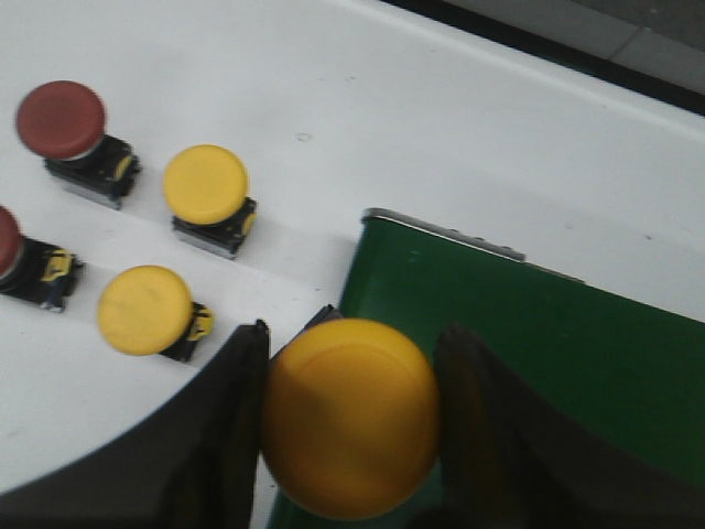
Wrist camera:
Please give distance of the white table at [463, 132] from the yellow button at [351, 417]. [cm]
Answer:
28.7 centimeters
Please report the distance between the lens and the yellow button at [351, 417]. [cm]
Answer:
10.6 centimeters
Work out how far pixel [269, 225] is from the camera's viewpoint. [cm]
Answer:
32.5 centimeters
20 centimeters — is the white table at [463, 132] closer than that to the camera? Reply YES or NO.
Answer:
NO
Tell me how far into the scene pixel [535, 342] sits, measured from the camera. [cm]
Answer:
25.6 centimeters
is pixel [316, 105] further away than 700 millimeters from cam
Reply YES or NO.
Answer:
NO
